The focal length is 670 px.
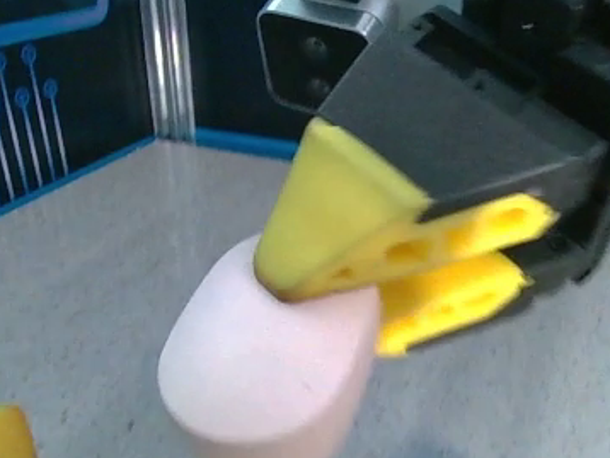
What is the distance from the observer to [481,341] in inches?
17.06

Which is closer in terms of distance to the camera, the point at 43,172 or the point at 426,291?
the point at 426,291

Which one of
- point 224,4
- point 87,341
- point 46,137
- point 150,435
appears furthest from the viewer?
point 224,4

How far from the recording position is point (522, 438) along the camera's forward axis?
0.35 m

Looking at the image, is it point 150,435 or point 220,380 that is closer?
point 220,380

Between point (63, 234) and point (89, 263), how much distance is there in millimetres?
65

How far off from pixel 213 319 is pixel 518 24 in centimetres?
9.8

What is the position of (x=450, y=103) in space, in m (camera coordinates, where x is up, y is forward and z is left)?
(0.028, 0.147, -0.033)

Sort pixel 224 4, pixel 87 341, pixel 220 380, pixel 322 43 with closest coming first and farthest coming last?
pixel 220 380 → pixel 322 43 → pixel 87 341 → pixel 224 4

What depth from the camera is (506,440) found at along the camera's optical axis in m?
0.35

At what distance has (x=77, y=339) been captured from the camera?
44.6 cm

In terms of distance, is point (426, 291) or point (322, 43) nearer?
point (426, 291)

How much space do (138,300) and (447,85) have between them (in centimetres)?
37.9

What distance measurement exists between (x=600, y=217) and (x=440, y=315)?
0.158 ft

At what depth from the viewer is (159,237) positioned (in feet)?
1.89

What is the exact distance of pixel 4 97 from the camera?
0.64 m

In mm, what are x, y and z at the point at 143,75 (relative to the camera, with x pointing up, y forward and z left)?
(188, 814, 197)

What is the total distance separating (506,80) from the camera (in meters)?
0.16

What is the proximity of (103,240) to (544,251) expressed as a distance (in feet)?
1.51

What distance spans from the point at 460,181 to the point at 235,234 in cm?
45.4

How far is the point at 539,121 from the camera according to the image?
0.482 ft

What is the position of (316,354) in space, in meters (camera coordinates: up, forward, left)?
(-0.025, 0.134, -0.002)

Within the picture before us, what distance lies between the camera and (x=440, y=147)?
140mm
